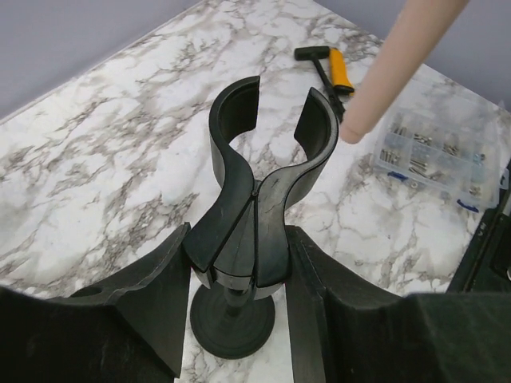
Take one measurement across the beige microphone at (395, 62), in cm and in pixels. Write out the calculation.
True size ≈ 3.0 cm
Edge pixels: (380, 50), (412, 75)
Size in the image = √((412 − 380)² + (75 − 50)²) = 41 px
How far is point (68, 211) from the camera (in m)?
0.453
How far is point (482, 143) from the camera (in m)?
0.582
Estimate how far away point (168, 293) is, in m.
0.095
